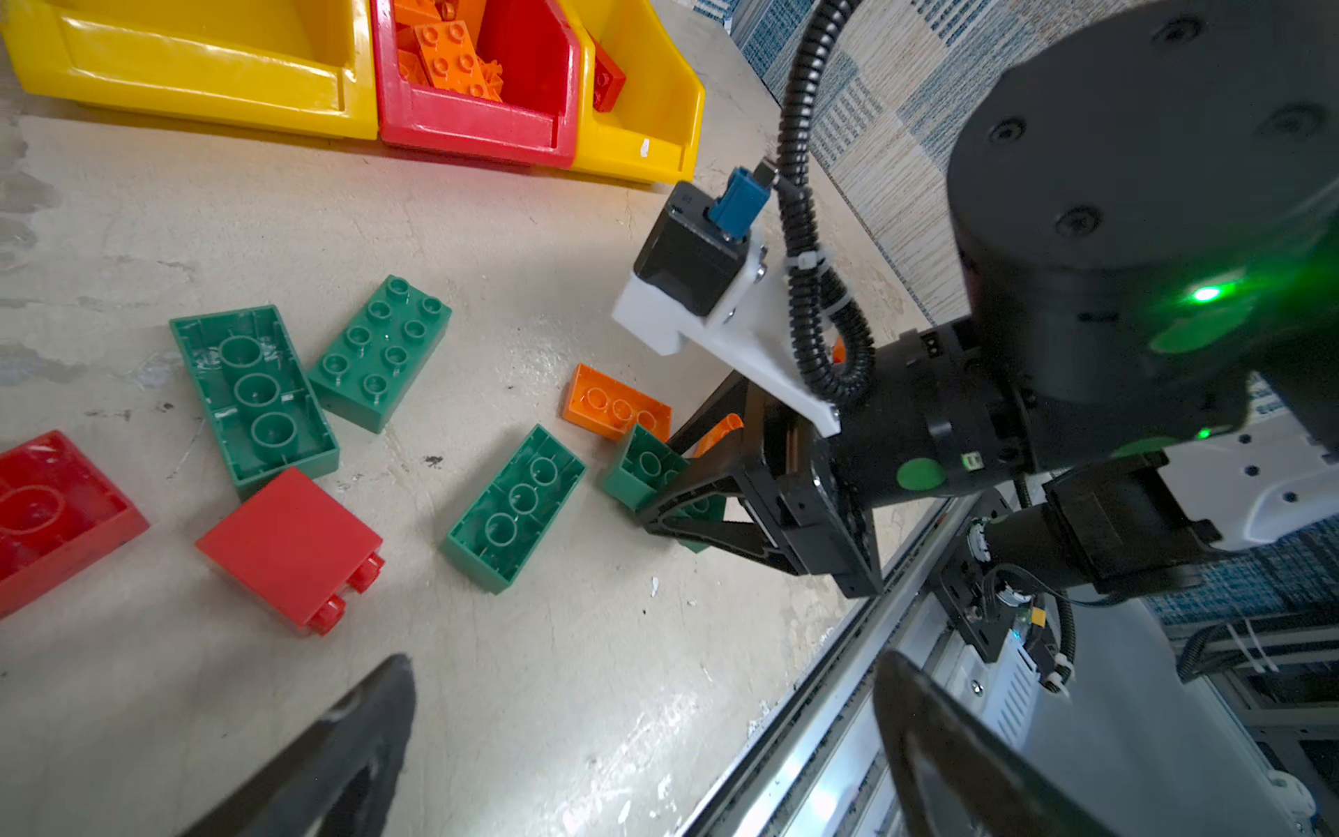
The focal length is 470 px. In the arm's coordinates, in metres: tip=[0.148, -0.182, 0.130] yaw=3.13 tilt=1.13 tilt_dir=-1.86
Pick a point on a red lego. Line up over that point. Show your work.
Red lego: at (290, 545)
Going straight down, the gripper lands at: (478, 709)
Offset right in the image: about -0.074 m
Offset up in the image: about 0.039 m
Image right, in the arm's axes = (cos(yaw), sin(yaw)) = (cos(3.13), sin(3.13)) = (-1.000, 0.012)
Image up, in the arm's axes = (-sin(yaw), cos(yaw)) = (-0.012, -1.000)
Move = offset right * image right + offset up * image up = -0.074 * (-1.000, 0.012) + 0.039 * (-0.012, -1.000) = (0.074, -0.040) m
Goal = tip + move = (0.148, -0.182) + (0.074, -0.040) = (0.222, -0.222) m
Distance to move = sqrt(0.074^2 + (-0.040)^2) = 0.084 m
Lined up already (within 0.02 m)? 0.084 >= 0.02, so no
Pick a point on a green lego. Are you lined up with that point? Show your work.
Green lego: at (490, 545)
Going straight down, the gripper lands at: (478, 709)
Offset right in the image: about -0.011 m, ignoring height (the point only appears right of the landing spot because of the viewpoint)
Offset up in the image: about 0.053 m
Image right, in the arm's axes = (cos(yaw), sin(yaw)) = (cos(3.13), sin(3.13)) = (-1.000, 0.012)
Image up, in the arm's axes = (-sin(yaw), cos(yaw)) = (-0.012, -1.000)
Move = offset right * image right + offset up * image up = -0.011 * (-1.000, 0.012) + 0.053 * (-0.012, -1.000) = (0.010, -0.053) m
Goal = tip + move = (0.148, -0.182) + (0.010, -0.053) = (0.158, -0.235) m
Distance to move = sqrt(0.010^2 + (-0.053)^2) = 0.054 m
Lined up (within 0.02 m)? 0.054 >= 0.02, so no
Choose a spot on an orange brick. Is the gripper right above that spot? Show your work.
Orange brick: at (607, 405)
Going straight down, the gripper lands at: (478, 709)
Offset right in the image: about 0.042 m
Offset up in the image: about 0.138 m
Image right, in the arm's axes = (cos(yaw), sin(yaw)) = (cos(3.13), sin(3.13)) = (-1.000, 0.012)
Image up, in the arm's axes = (-sin(yaw), cos(yaw)) = (-0.012, -1.000)
Move = offset right * image right + offset up * image up = 0.042 * (-1.000, 0.012) + 0.138 * (-0.012, -1.000) = (-0.044, -0.137) m
Goal = tip + move = (0.148, -0.182) + (-0.044, -0.137) = (0.104, -0.319) m
Distance to move = sqrt((-0.044)^2 + (-0.137)^2) = 0.144 m
Lined up (within 0.02 m)? 0.144 >= 0.02, so no
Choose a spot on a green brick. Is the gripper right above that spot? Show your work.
Green brick: at (267, 420)
Going straight down, the gripper lands at: (478, 709)
Offset right in the image: about -0.097 m
Offset up in the image: about 0.081 m
Image right, in the arm's axes = (cos(yaw), sin(yaw)) = (cos(3.13), sin(3.13)) = (-1.000, 0.012)
Image up, in the arm's axes = (-sin(yaw), cos(yaw)) = (-0.012, -1.000)
Move = offset right * image right + offset up * image up = -0.097 * (-1.000, 0.012) + 0.081 * (-0.012, -1.000) = (0.096, -0.082) m
Goal = tip + move = (0.148, -0.182) + (0.096, -0.082) = (0.244, -0.264) m
Distance to move = sqrt(0.096^2 + (-0.082)^2) = 0.126 m
Lined up (within 0.02 m)? 0.126 >= 0.02, so no
